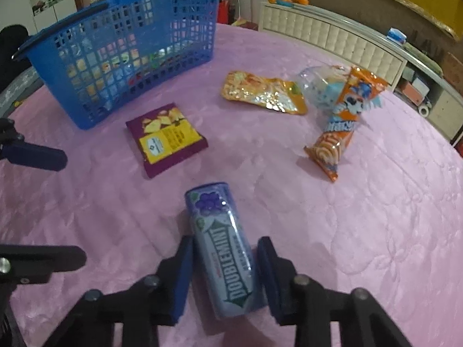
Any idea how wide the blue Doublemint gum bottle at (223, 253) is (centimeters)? 2.9 cm
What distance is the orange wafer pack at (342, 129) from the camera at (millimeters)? 140 mm
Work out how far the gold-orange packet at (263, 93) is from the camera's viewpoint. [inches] 8.0 in
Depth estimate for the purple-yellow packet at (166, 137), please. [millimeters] 166 mm
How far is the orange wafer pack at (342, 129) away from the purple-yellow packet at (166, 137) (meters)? 0.146 m
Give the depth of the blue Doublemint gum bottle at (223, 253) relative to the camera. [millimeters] 109 mm
